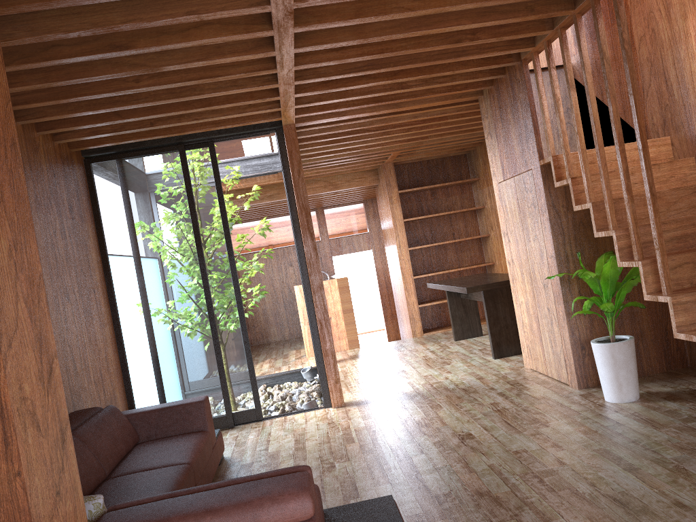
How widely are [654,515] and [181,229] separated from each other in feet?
12.2

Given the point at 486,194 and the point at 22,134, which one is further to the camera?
the point at 486,194

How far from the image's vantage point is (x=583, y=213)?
415 centimetres

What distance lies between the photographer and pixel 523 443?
10.8 feet

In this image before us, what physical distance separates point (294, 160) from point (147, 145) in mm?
1146

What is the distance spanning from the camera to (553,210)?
4127 millimetres

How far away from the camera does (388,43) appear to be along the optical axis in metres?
3.50

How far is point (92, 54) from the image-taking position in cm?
279

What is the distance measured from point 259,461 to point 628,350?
2373 millimetres

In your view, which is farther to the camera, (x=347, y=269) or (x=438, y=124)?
(x=347, y=269)

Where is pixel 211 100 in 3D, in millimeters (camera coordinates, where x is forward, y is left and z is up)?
(3945, 961, 1071)

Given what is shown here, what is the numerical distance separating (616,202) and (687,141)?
2.56ft

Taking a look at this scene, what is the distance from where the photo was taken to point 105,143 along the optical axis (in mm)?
4414

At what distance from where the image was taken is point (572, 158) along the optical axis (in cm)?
393

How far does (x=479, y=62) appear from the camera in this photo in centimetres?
413

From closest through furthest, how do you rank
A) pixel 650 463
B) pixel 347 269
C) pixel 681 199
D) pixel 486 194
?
pixel 650 463 < pixel 681 199 < pixel 486 194 < pixel 347 269

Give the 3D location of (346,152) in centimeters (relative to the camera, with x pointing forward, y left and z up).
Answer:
(650, 13, 121)

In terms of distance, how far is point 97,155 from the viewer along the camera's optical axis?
470cm

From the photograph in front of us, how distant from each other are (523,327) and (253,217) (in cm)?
601

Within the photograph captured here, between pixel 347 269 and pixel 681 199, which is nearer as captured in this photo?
pixel 681 199

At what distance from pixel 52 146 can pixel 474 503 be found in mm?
3467

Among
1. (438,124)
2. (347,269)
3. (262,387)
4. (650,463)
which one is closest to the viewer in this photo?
(650,463)

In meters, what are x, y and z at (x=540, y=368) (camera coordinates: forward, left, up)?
(4.75, -1.44, -0.82)
